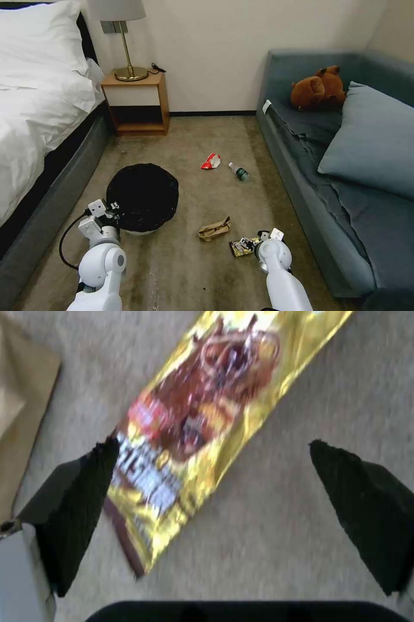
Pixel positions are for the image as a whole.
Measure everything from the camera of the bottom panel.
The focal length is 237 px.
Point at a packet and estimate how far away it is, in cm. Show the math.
Pixel: (206, 413)
Opposite edges: (172, 353), (262, 424)
Size in pixels = √((262 − 172)² + (424 − 353)²) = 115 px
True size ≈ 7.5 cm
Distance from the camera = focal length × true size / size in pixels = 237 × 7.5 / 115 = 15.5 cm
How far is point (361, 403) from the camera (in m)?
0.150
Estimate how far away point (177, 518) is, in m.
0.170
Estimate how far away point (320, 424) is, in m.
0.157
